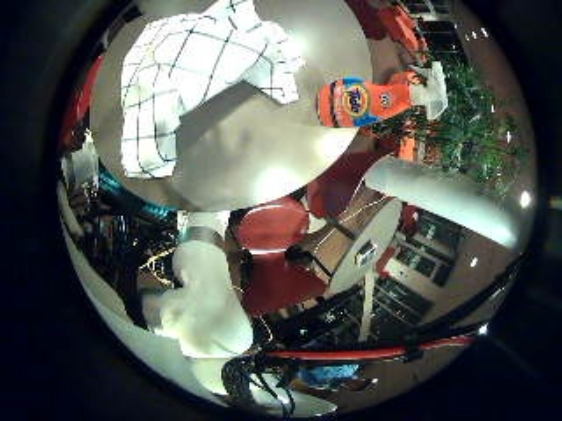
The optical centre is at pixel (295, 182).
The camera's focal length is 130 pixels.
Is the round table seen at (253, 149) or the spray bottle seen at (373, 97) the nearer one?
The spray bottle

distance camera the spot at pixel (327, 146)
Roughly 37.4cm

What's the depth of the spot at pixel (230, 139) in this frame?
Roughly 24.0cm

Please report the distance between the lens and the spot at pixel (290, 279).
Roughly 61.3cm

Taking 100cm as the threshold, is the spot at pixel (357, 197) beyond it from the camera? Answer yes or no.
Yes

